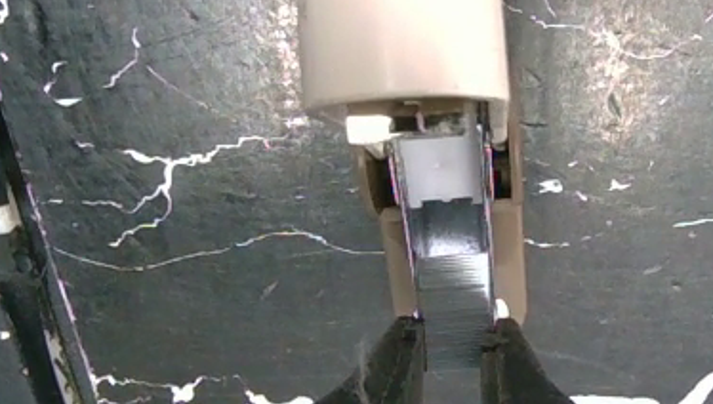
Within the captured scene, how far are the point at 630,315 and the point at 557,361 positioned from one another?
0.020 meters

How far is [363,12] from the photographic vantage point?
8.5 centimetres

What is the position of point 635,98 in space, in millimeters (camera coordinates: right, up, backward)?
(53, 20, -150)

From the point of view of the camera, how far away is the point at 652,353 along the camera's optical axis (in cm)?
17.6

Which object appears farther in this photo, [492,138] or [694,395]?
[694,395]

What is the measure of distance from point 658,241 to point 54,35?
0.122m

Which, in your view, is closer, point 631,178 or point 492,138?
point 492,138

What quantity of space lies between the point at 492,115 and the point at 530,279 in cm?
5.2

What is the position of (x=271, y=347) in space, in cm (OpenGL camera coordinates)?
(-1.8, -3.2, -18.7)

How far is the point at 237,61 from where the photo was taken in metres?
0.158

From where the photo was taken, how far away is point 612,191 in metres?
0.160

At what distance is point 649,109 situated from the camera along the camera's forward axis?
0.496ft

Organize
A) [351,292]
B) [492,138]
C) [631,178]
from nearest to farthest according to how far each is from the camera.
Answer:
[492,138] < [631,178] < [351,292]

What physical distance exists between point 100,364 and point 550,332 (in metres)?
0.101

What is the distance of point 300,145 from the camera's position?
164 millimetres

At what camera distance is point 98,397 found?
0.201 metres

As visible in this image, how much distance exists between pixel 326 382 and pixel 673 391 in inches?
3.15

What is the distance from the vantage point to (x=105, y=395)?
0.200 m

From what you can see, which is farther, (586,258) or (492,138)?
(586,258)

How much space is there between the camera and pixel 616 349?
17.7 cm

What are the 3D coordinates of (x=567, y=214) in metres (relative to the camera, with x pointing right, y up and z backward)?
(0.043, -0.003, -0.163)

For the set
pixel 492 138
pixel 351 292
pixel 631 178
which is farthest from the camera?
pixel 351 292

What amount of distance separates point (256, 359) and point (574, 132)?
87 mm
